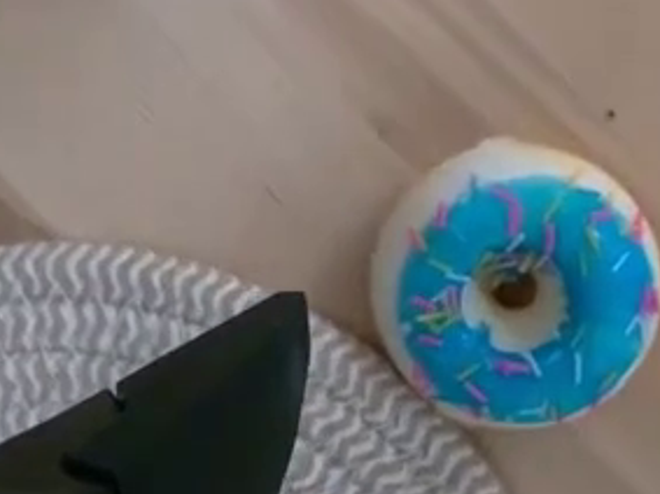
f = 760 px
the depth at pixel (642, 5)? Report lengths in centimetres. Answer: 12.6
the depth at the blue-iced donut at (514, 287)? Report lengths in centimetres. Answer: 12.7
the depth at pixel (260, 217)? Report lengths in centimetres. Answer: 14.8
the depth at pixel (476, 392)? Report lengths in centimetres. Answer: 12.5
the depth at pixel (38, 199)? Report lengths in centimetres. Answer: 15.8
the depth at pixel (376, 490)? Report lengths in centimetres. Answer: 14.3
